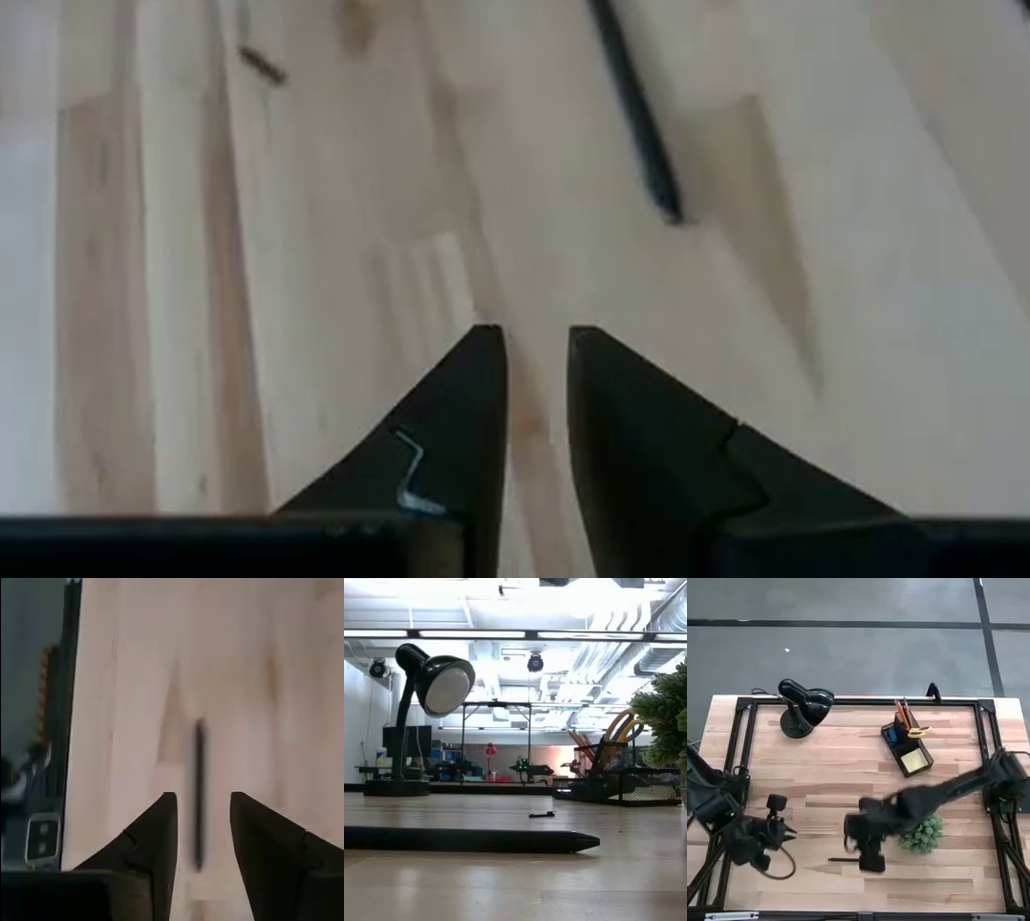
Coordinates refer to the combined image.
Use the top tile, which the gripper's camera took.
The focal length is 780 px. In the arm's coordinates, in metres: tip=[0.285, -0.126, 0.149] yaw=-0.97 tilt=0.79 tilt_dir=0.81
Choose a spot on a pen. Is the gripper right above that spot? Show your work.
Pen: at (625, 77)
Where the gripper would land: (615, 484)
Gap right in the picture ≈ 0.016 m
Gap up in the picture ≈ 0.152 m
Picture right, in the arm's axes = (cos(yaw), sin(yaw)) = (cos(-0.97), sin(-0.97)) = (0.565, -0.825)
Picture up, in the arm's axes = (-sin(yaw), cos(yaw)) = (0.825, 0.565)
Move = gap right · picture right + gap up · picture up = 0.016 · (0.565, -0.825) + 0.152 · (0.825, 0.565) = (0.134, 0.073) m
Target = tip + move = (0.285, -0.126) + (0.134, 0.073) = (0.419, -0.053) m
Length of the move = √(0.134² + 0.073²) = 0.153 m
Lined up (within 0.02 m)? 0.153 ≥ 0.02, so no
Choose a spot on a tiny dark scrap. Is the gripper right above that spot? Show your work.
Tiny dark scrap: at (259, 66)
Where the gripper would land: (615, 484)
Gap right in the picture ≈ -0.145 m
Gap up in the picture ≈ 0.184 m
Picture right, in the arm's axes = (cos(yaw), sin(yaw)) = (cos(-0.97), sin(-0.97)) = (0.565, -0.825)
Picture up, in the arm's axes = (-sin(yaw), cos(yaw)) = (0.825, 0.565)
Move = gap right · picture right + gap up · picture up = -0.145 · (0.565, -0.825) + 0.184 · (0.825, 0.565) = (0.070, 0.224) m
Target = tip + move = (0.285, -0.126) + (0.070, 0.224) = (0.355, 0.098) m
Length of the move = √(0.070² + 0.224²) = 0.235 m
Lined up (within 0.02 m)? 0.235 ≥ 0.02, so no
